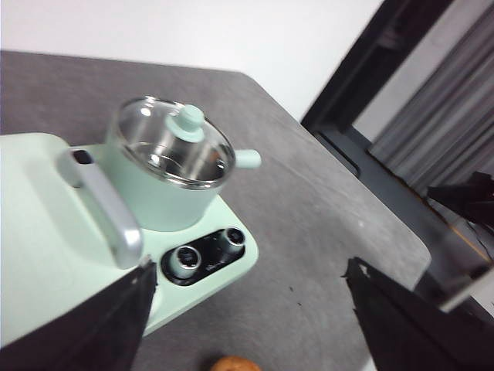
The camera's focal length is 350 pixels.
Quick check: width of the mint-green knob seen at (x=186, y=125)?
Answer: Roughly 4.2 centimeters.
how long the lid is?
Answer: Approximately 14.7 centimeters.
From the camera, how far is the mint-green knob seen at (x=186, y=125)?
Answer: About 41.0 centimeters.
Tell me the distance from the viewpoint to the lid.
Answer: Maybe 44.1 centimeters.
